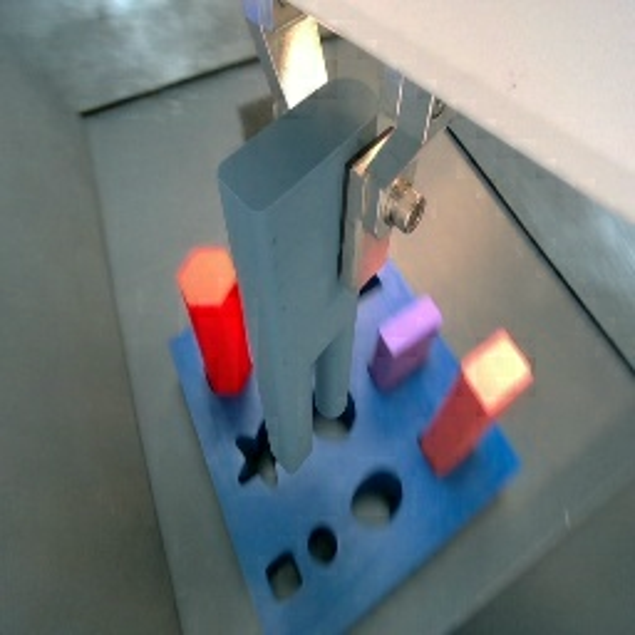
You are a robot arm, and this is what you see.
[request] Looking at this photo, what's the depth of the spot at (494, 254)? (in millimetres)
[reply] 484mm
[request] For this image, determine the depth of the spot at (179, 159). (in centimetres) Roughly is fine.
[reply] 54cm
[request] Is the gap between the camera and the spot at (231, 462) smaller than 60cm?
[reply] Yes
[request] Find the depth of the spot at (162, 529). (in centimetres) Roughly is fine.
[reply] 34cm
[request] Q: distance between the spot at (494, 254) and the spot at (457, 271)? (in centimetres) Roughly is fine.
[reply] 6cm
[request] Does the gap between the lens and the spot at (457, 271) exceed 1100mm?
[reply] No
